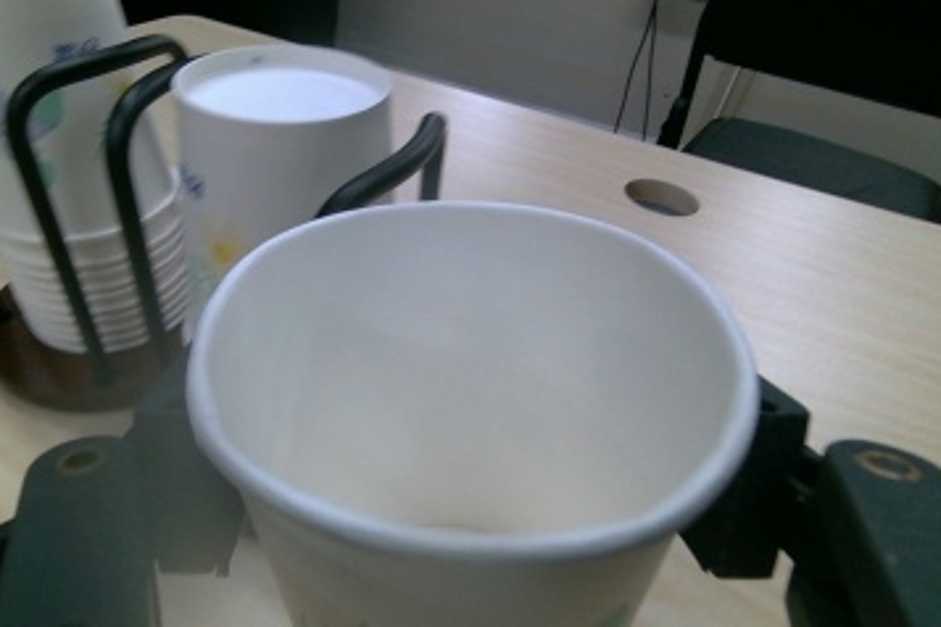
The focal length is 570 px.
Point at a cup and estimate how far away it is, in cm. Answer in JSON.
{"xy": [473, 383], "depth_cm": 9.7}
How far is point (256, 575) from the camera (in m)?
0.182
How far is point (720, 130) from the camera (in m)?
1.047
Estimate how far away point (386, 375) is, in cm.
9.6
